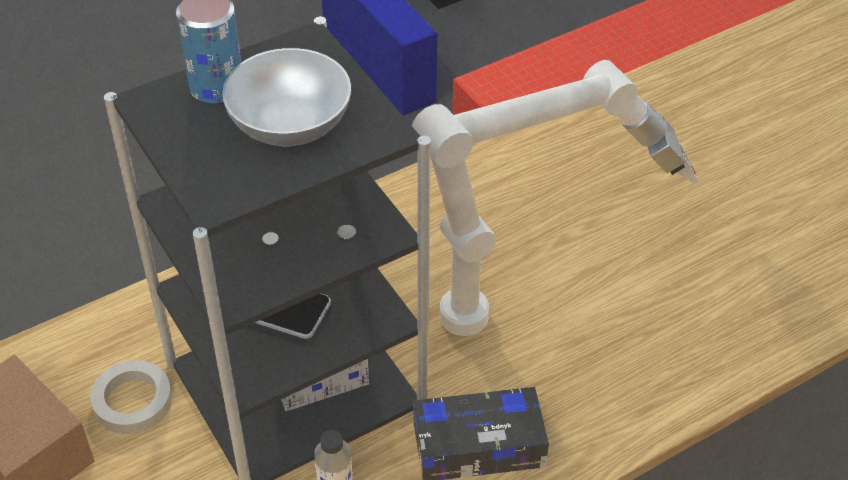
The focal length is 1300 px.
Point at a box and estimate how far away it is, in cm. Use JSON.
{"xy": [480, 434], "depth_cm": 181.4}
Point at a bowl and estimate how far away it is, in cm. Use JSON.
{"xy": [287, 96], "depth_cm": 156.2}
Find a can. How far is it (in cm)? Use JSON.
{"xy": [208, 46], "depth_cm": 149.1}
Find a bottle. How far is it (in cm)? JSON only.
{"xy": [333, 457], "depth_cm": 175.4}
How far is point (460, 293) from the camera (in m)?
1.955
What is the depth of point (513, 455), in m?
1.814
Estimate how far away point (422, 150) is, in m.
1.523
